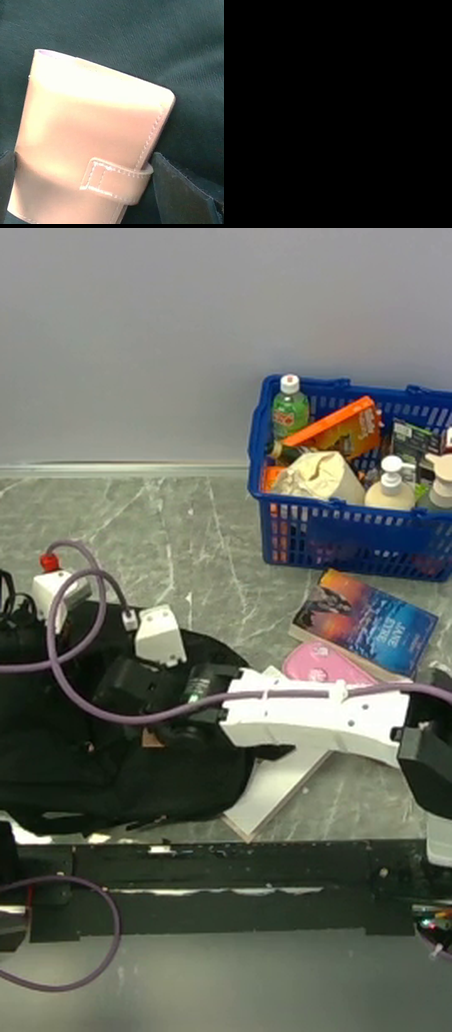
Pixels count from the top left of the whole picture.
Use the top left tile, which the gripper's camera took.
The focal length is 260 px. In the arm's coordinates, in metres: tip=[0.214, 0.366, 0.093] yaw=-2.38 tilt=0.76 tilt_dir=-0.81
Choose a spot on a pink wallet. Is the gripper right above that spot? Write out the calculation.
Pink wallet: pixel (90, 174)
Where the gripper would land: (82, 158)
Gap right in the picture ≈ 0.004 m
Gap up in the picture ≈ -0.007 m
Picture right, in the arm's axes = (cos(yaw), sin(yaw)) = (cos(-2.38), sin(-2.38)) = (-0.724, -0.690)
Picture up, in the arm's axes = (-sin(yaw), cos(yaw)) = (0.690, -0.724)
Move = gap right × picture right + gap up × picture up = 0.004 × (-0.724, -0.690) + (-0.007) × (0.690, -0.724) = (-0.008, 0.002) m
Goal = tip + move = (0.214, 0.366) + (-0.008, 0.002) = (0.206, 0.368) m
Length of the move = √((-0.008)² + 0.002²) = 0.008 m
Lined up (within 0.02 m)? 0.008 < 0.02, so yes
